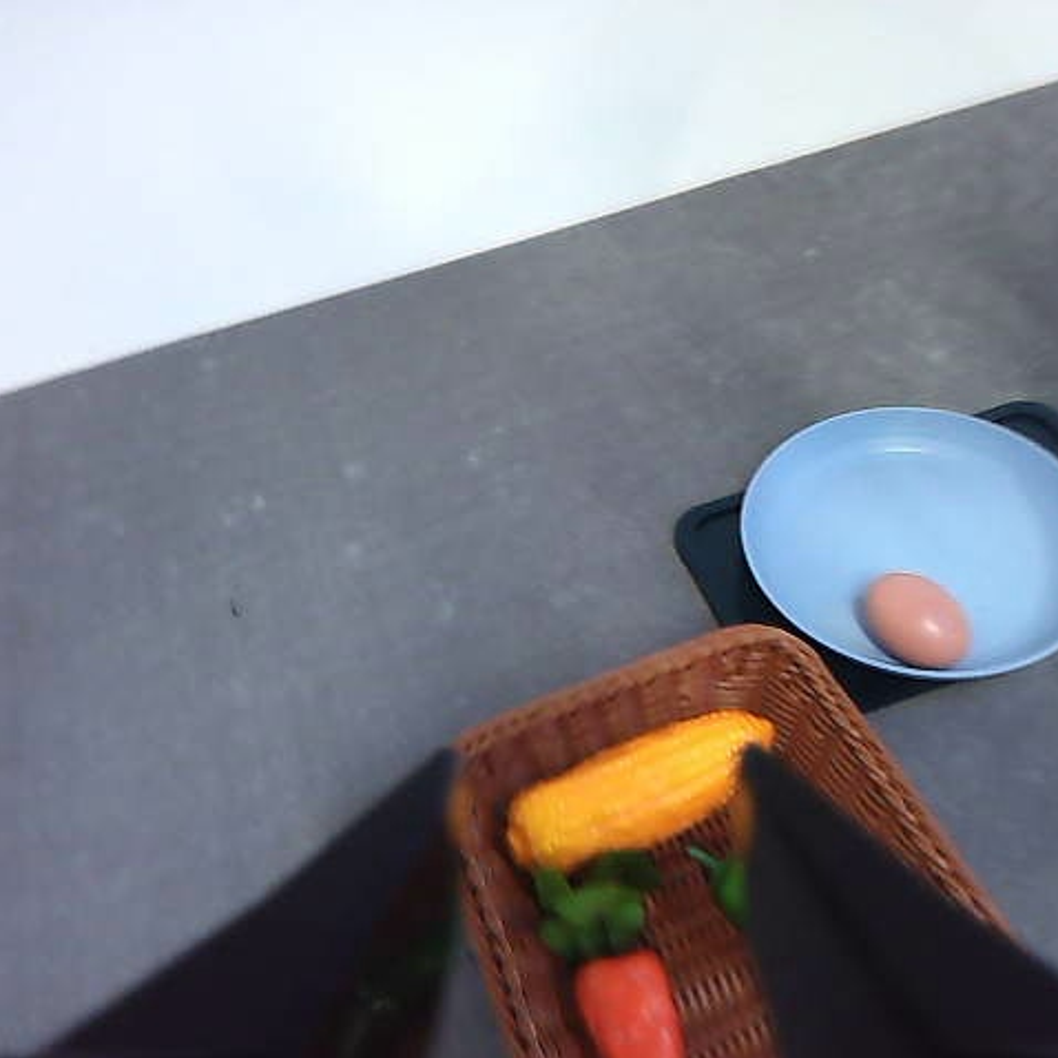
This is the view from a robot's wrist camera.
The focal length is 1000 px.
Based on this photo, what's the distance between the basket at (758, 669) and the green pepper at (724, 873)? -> 10.3 cm.
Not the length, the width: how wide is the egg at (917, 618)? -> 6.0 cm.
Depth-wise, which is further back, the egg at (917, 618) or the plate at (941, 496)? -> The plate.
